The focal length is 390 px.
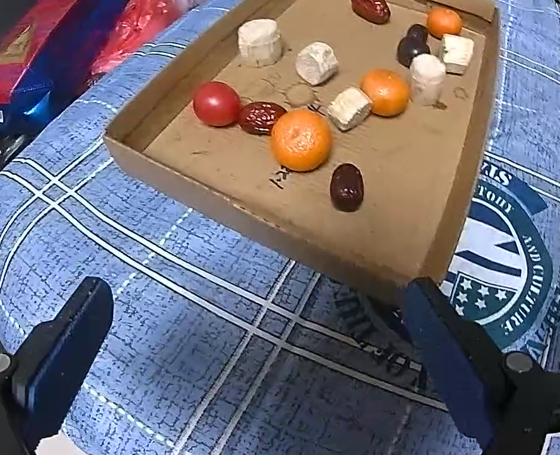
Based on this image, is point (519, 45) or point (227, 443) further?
point (519, 45)

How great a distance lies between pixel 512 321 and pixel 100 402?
8.46 inches

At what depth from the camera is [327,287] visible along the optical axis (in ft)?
0.655

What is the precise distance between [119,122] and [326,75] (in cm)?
14.7

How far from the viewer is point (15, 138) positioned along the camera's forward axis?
658 mm

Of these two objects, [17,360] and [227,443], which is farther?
[227,443]

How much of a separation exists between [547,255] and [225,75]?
264 mm

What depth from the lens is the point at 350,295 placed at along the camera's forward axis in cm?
19.8

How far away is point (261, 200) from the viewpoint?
0.225m

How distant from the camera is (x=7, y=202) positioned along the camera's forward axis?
208 millimetres

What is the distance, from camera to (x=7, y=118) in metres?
0.559

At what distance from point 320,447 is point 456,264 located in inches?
4.74

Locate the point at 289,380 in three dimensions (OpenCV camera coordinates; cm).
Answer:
(0.5, 7.3, 17.5)

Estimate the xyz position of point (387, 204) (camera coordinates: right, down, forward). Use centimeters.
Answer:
(6.3, -1.3, 22.0)

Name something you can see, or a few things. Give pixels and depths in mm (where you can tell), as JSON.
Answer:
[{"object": "tomato", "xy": [215, 103], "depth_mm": 234}, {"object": "shallow cardboard tray", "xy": [160, 159]}, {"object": "dark plum", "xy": [411, 45], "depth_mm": 266}]

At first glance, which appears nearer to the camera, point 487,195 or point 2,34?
point 487,195

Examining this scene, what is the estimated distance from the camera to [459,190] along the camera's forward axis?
205 mm

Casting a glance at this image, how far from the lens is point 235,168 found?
0.236 metres
